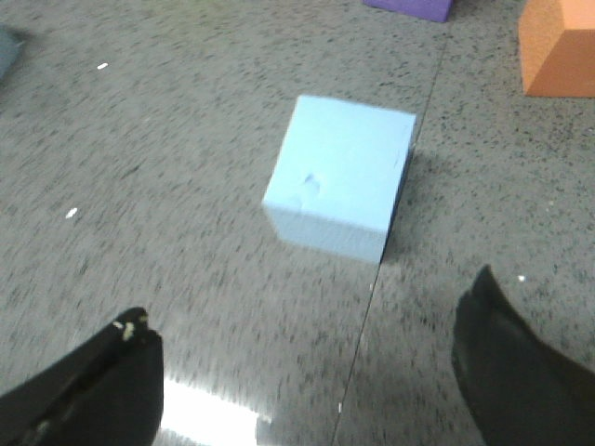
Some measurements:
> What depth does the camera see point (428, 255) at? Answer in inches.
10.1 inches
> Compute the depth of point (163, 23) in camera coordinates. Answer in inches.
13.3 inches
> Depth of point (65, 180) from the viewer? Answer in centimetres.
29.6 centimetres
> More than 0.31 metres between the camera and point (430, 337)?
No
